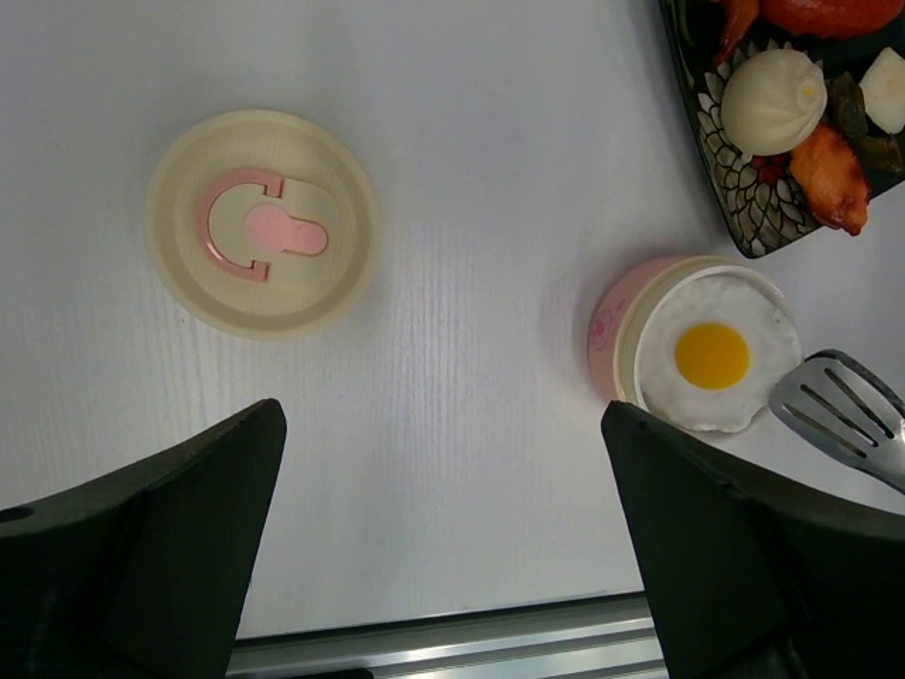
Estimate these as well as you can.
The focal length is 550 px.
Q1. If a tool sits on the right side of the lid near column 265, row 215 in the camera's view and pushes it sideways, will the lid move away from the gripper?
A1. yes

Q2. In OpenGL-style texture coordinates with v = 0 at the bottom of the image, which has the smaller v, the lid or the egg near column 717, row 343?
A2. the egg

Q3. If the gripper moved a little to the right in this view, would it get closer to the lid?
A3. no

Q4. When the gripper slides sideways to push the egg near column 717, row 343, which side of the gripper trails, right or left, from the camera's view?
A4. left

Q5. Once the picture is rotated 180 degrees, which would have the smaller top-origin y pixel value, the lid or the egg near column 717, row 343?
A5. the egg

